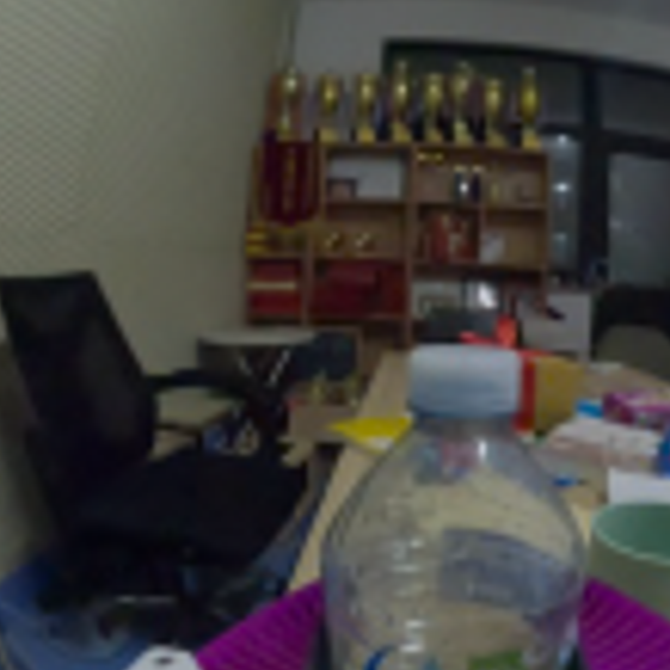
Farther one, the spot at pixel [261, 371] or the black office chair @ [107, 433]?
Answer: spot at pixel [261, 371]
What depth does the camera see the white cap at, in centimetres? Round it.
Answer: 10
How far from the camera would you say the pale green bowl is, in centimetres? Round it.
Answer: 25
